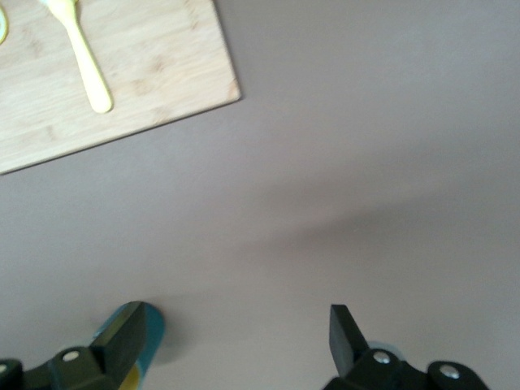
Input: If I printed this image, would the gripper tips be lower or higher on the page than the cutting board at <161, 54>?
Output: In the image, the gripper tips appear lower than the cutting board at <161, 54>.
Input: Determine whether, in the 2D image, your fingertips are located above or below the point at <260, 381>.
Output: The fingertips appear above the point at <260, 381> in the 2D image.
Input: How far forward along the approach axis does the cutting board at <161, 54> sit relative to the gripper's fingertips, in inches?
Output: Along the gripper's pointing direction, the cutting board at <161, 54> lies ahead of the fingertips by 9.0 in.
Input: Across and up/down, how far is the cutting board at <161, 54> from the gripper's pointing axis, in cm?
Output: The alignment correction needed for the cutting board at <161, 54> in the gripper frame is 10.5 cm to the left and 20.1 cm up.
